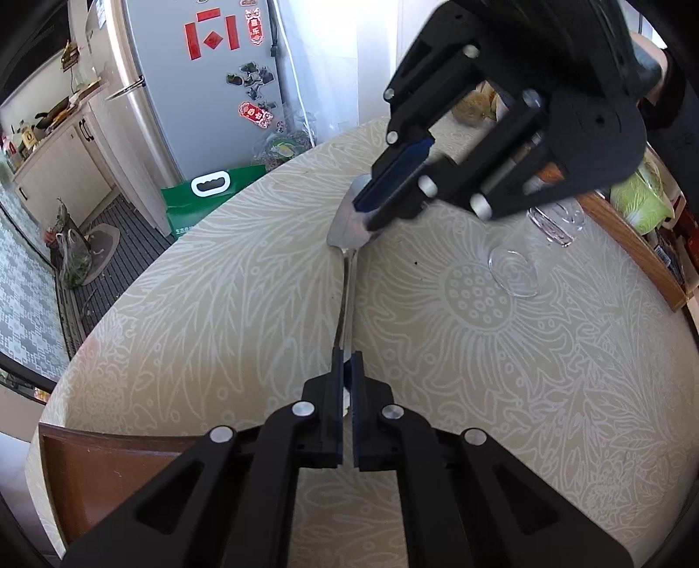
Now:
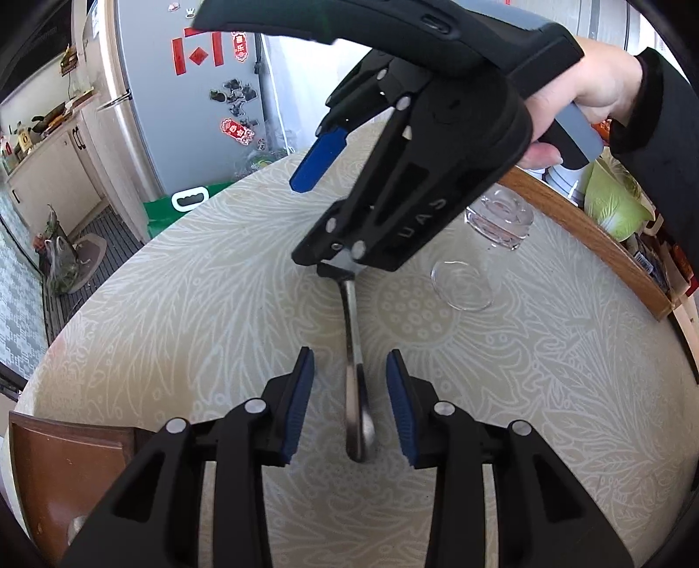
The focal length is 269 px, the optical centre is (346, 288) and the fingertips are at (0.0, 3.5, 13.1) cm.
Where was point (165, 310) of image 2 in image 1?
[221, 303]
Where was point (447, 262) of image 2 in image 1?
[501, 251]
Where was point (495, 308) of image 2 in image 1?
[543, 296]
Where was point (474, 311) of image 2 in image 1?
[527, 298]
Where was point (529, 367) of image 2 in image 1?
[572, 350]
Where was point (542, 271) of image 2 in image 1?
[578, 262]
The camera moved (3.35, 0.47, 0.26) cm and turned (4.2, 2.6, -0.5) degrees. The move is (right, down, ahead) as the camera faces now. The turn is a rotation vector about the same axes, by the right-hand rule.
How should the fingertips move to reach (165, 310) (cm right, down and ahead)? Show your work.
Same point in image 1: (221, 303)
Lens distortion: too large to triangulate
Depth: about 14.3 cm
Right of the camera: about -11.6 cm
Down from the camera: about 1.4 cm
Offset = (right, down, depth) - fingertips = (-11.6, 1.4, 14.3) - (0.0, 3.5, 13.1) = (-11.6, -2.1, 1.2) cm
Between the fingers? no
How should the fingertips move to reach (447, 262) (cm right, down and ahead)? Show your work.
Same point in image 1: (501, 251)
Lens distortion: too large to triangulate
Depth: about 16.7 cm
Right of the camera: about 6.6 cm
Down from the camera: about -1.7 cm
Offset = (right, down, depth) - fingertips = (6.6, -1.7, 16.7) - (0.0, 3.5, 13.1) = (6.6, -5.2, 3.6) cm
Between the fingers? no
